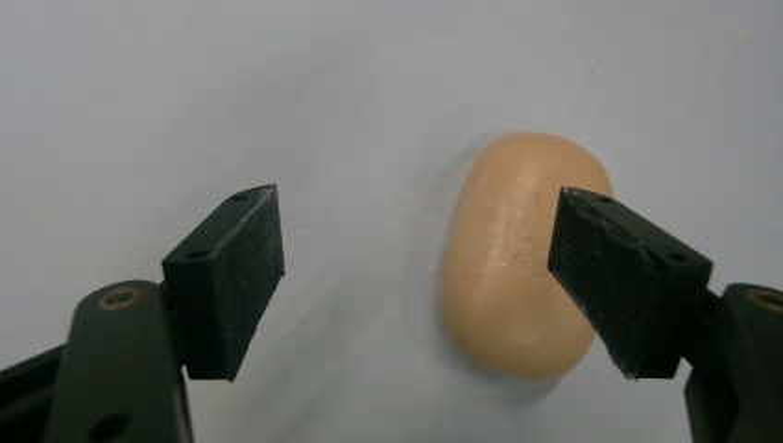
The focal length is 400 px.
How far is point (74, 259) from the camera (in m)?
0.154
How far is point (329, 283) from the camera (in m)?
0.155
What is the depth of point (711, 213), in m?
0.170
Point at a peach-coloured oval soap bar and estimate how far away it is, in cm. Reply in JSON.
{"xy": [517, 325], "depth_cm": 13.0}
